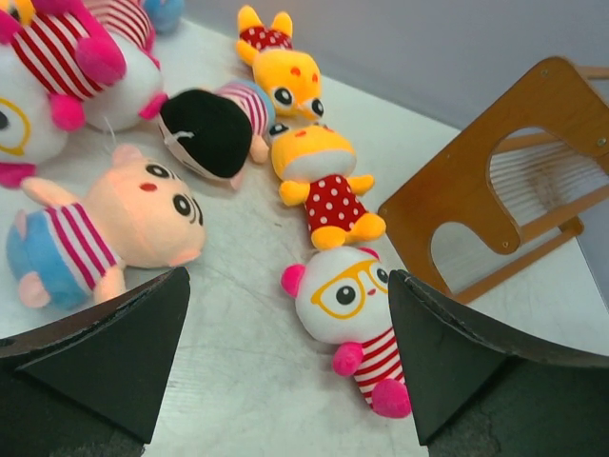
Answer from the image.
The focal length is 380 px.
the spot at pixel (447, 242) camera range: 628 millimeters
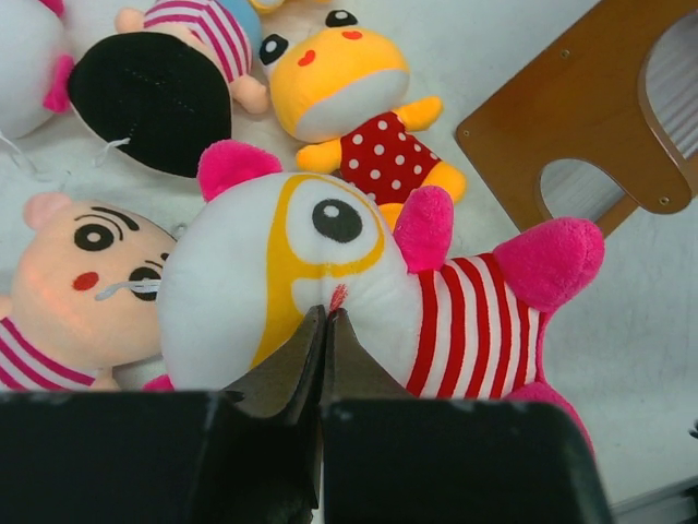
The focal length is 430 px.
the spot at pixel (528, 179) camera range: 396 millimeters
